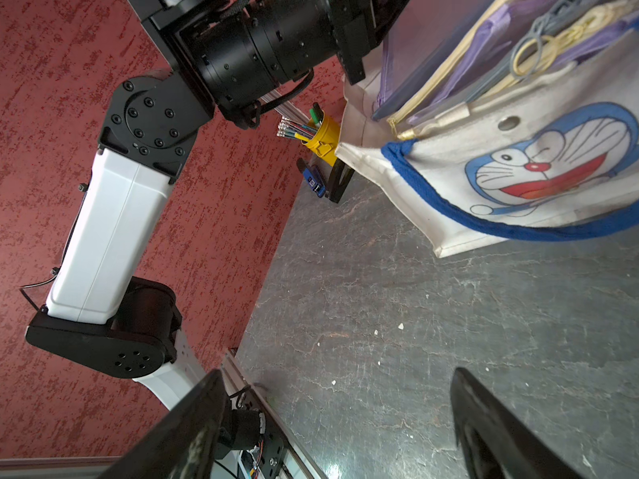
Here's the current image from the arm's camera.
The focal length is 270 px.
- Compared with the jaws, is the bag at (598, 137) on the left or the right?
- Right
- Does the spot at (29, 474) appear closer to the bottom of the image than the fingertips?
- Yes
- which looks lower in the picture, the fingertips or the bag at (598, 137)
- The fingertips
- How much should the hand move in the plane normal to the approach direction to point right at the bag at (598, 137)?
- 0.192 m right / 0.060 m up
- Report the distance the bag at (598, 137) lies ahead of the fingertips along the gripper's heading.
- 0.142 m
